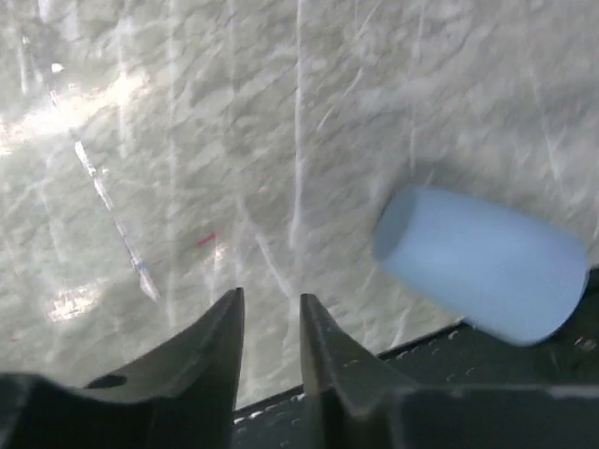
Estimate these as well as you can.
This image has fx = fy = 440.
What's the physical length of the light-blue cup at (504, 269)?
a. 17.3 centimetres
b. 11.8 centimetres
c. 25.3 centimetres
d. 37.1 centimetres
b
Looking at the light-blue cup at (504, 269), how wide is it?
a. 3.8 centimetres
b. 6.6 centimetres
b
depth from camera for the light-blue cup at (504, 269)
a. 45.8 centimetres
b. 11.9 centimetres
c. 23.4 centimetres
c
